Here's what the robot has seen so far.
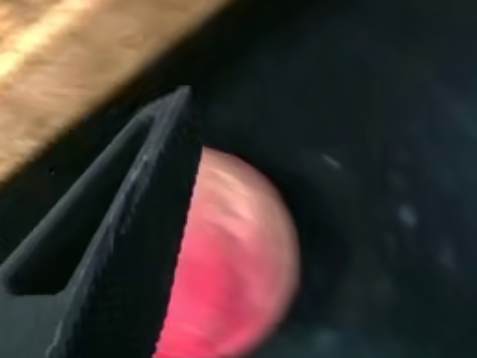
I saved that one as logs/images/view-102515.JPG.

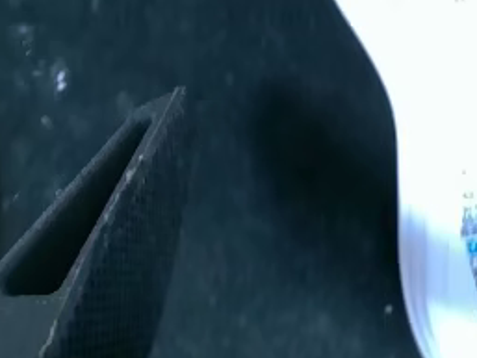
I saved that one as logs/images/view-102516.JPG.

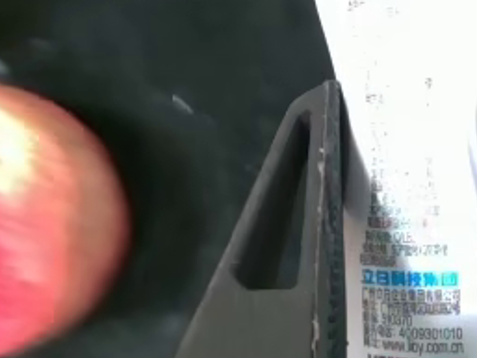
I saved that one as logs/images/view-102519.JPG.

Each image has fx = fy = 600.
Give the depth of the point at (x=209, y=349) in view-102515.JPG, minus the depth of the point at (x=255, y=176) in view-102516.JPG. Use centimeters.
2.7 centimetres.
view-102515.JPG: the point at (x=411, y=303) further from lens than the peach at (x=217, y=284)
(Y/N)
Y.
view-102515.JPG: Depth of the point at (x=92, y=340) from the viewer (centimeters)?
8.5 centimetres.
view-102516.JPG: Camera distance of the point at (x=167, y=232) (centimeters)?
11.3 centimetres.
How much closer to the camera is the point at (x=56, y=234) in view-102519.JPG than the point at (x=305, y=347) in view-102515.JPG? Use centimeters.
7.9 centimetres.
